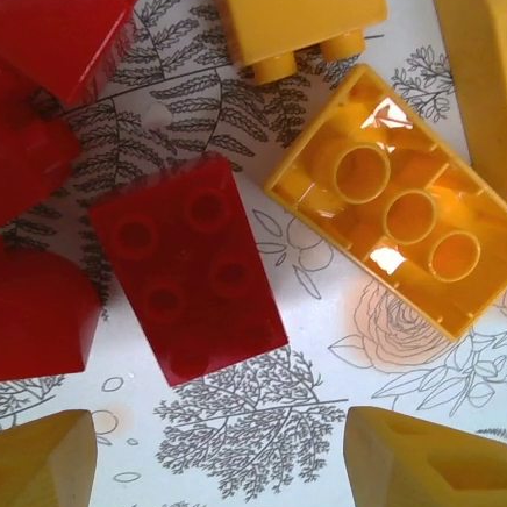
If the robot exchanged the positions of the upturned orange lego at [406, 215] and the studded red lego at [185, 279], would the upturned orange lego at [406, 215] appear on the left or right of the studded red lego at [185, 279]?
Answer: left
Because of the upturned orange lego at [406, 215], which side of the frame is the risky lane, left or right?
Answer: right
